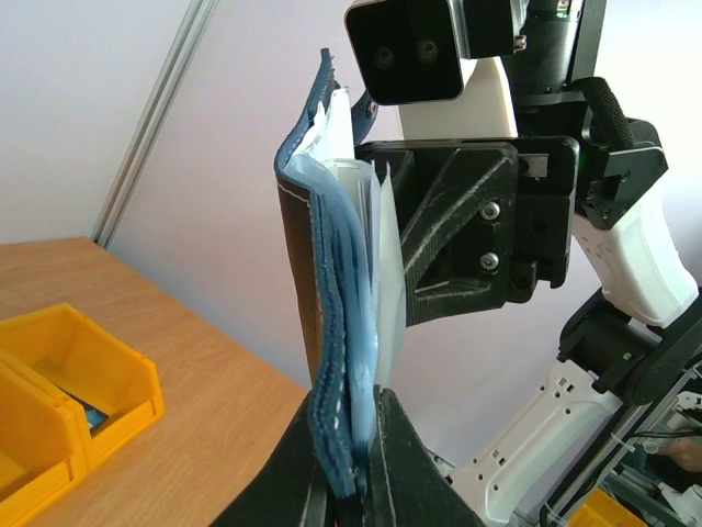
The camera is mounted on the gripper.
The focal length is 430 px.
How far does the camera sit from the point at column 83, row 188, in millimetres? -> 785 millimetres.
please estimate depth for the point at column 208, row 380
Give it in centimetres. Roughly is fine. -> I'd say 66 centimetres.
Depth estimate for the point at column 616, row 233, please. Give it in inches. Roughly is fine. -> 12 inches.
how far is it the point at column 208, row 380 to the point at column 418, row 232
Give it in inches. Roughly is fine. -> It's about 24 inches.
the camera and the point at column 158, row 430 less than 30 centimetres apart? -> No.
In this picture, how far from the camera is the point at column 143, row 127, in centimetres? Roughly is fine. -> 82 centimetres.
